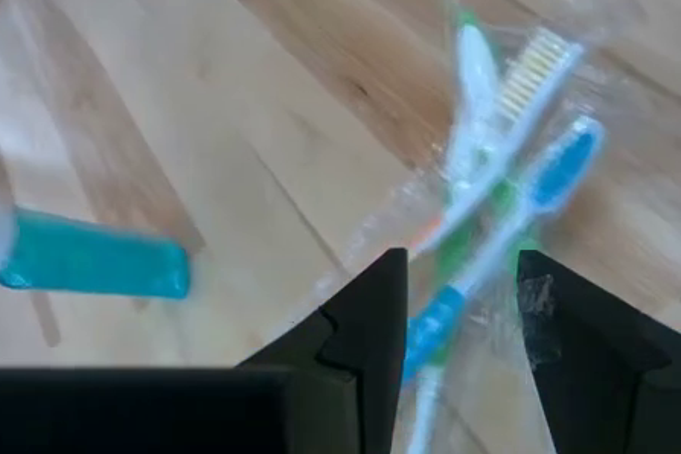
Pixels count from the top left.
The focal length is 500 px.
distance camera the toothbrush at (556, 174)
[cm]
15
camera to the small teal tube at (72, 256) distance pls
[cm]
17
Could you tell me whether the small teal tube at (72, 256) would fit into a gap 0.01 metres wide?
no
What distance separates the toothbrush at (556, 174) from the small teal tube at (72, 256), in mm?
168
